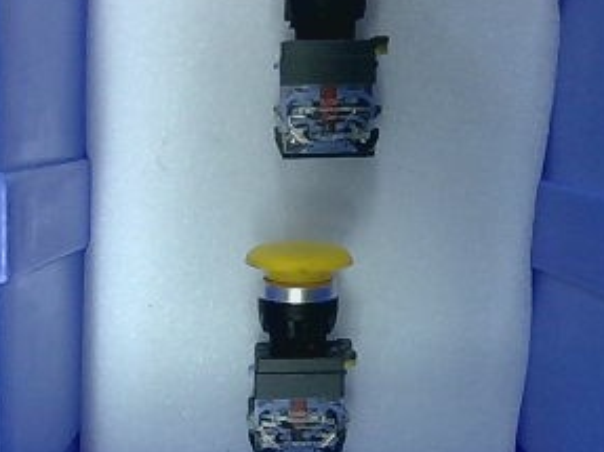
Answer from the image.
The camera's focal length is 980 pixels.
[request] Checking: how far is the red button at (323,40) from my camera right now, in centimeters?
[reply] Depth: 33.5 cm.
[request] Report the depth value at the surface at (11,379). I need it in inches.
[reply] 11.0 in.
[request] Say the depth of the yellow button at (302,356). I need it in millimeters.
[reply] About 347 mm from the camera.
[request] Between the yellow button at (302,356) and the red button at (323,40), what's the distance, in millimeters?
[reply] 109 mm
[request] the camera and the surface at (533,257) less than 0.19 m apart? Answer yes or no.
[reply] No.
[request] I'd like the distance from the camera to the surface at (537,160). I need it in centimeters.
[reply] Estimated at 37.1 cm.
